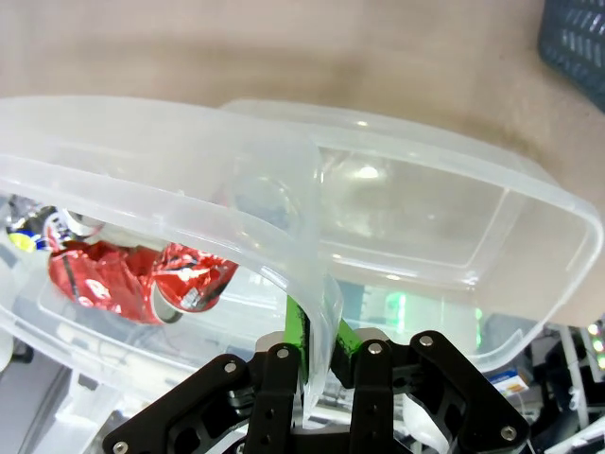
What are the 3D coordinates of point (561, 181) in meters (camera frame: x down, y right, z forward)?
(-0.048, 0.238, 0.250)

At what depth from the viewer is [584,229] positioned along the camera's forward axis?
185mm

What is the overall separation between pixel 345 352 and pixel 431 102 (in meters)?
0.206

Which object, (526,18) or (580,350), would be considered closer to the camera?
(526,18)

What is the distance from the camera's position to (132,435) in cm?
7.7

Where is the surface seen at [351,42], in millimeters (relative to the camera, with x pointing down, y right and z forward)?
(-141, 35, 223)

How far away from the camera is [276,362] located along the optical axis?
0.109 m

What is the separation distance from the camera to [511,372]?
3.948 feet

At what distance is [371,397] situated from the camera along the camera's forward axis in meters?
0.092

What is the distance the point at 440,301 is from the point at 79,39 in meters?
0.473

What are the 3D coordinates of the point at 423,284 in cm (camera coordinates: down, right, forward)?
(5.6, 13.4, 36.4)

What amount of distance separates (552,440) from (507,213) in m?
1.863

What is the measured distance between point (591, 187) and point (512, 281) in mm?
140

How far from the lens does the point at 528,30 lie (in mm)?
182

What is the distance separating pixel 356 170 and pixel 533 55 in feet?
0.596

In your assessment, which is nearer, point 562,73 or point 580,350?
point 562,73

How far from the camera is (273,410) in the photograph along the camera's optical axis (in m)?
0.089

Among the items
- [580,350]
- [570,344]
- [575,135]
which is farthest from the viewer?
[580,350]

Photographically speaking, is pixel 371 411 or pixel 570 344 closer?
pixel 371 411

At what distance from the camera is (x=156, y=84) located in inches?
10.67

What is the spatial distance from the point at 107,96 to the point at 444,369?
35.1 cm

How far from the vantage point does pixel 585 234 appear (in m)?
0.185

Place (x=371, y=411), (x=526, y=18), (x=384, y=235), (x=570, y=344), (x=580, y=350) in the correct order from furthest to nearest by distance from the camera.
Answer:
(x=580, y=350) → (x=570, y=344) → (x=384, y=235) → (x=526, y=18) → (x=371, y=411)
